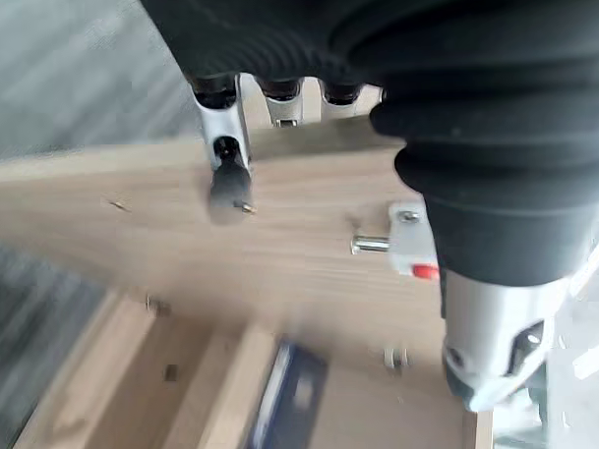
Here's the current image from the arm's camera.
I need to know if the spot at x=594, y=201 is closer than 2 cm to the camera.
No.
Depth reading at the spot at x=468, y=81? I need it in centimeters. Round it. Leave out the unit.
5
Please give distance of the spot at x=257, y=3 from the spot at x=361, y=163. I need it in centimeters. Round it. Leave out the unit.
6
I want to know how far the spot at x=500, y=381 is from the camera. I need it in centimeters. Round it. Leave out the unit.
8
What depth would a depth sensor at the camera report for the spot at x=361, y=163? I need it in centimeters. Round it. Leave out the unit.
12
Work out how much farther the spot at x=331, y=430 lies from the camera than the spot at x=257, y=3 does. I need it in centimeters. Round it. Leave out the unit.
53
